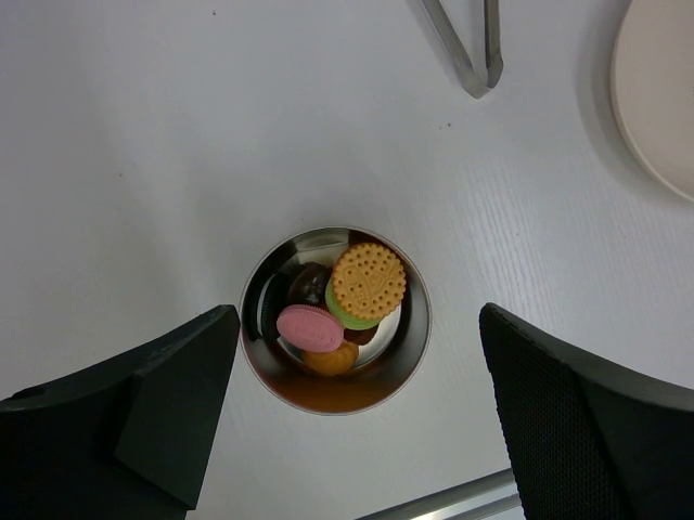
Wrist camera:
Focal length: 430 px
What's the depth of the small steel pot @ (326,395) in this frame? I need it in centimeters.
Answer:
Approximately 27.4 cm.
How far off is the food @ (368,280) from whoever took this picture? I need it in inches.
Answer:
Approximately 9.9 in.
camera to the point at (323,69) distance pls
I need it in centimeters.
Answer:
Approximately 30.5 cm.
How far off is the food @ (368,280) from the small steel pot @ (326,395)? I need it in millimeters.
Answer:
Approximately 83 mm.
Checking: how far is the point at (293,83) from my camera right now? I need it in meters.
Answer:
Approximately 0.305 m.
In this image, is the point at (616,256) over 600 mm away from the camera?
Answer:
No.
